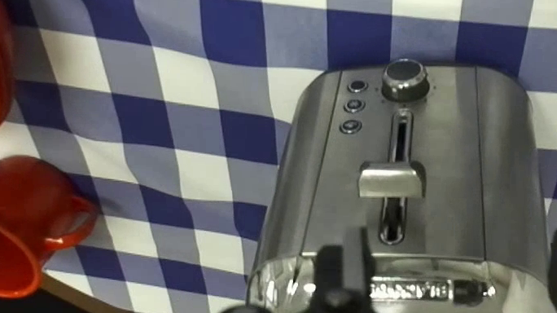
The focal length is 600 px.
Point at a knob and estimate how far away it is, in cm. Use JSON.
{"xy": [405, 81], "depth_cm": 31.7}
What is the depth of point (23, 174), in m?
0.470
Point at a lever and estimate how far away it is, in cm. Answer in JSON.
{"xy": [392, 182], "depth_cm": 25.7}
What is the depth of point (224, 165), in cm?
46.1
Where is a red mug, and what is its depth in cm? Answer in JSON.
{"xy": [23, 188], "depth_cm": 46.0}
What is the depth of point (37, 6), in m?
0.397
